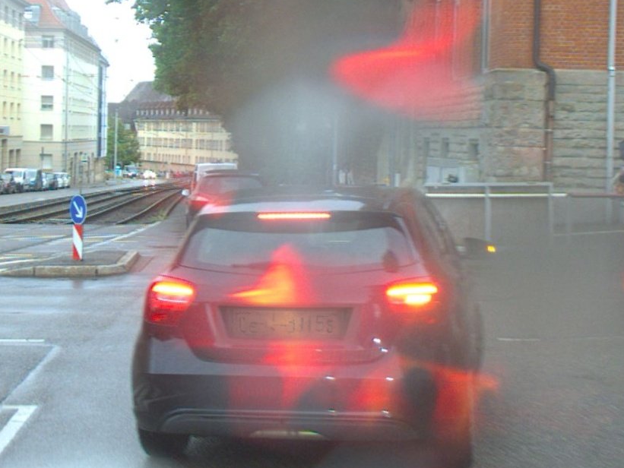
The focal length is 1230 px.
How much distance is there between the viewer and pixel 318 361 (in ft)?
19.2

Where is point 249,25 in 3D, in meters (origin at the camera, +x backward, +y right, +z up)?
(-53.86, -2.74, 8.79)

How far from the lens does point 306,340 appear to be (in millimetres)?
5880

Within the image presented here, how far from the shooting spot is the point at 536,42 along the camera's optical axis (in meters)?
25.6

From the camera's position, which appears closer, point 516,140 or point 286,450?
point 286,450

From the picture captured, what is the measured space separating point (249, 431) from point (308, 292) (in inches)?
27.0

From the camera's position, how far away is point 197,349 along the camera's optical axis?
5933 millimetres

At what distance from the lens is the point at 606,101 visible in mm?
25712

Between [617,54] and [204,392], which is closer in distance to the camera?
[204,392]

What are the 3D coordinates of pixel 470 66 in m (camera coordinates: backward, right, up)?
(-29.23, 3.71, 3.77)

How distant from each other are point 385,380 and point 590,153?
2085cm

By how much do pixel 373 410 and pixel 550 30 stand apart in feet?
68.6

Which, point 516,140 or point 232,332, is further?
point 516,140

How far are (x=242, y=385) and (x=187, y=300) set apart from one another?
47 cm

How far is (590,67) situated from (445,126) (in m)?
6.72

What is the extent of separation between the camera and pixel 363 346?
5811mm

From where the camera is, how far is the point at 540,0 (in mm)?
25401

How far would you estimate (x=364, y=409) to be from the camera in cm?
576

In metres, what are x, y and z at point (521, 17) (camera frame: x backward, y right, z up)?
(-25.51, 4.29, 4.25)

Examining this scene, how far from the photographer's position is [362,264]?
5.92m

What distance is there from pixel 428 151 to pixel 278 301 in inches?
1170
